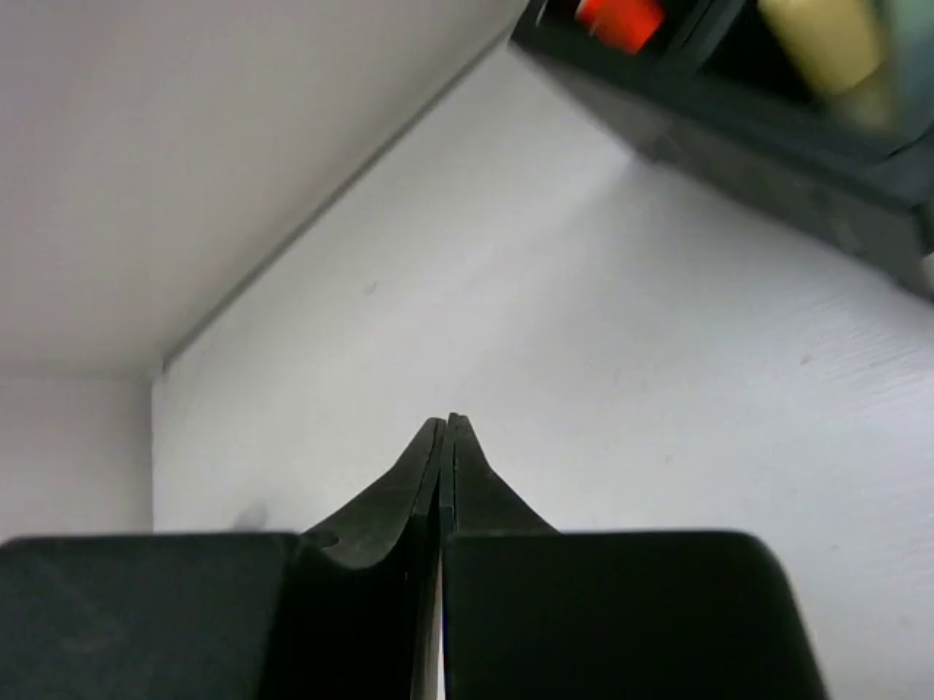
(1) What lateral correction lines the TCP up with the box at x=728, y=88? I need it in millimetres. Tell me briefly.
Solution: From here, 93 millimetres to the right.
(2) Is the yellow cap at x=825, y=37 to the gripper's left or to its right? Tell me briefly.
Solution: Right for the yellow cap at x=825, y=37.
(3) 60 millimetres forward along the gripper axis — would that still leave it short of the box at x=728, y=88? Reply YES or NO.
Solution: YES
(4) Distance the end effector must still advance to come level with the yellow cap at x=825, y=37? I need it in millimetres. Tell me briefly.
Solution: 120 millimetres along the approach axis.
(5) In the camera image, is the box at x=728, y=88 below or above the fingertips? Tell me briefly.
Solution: In the camera image, the box at x=728, y=88 is above the fingertips.
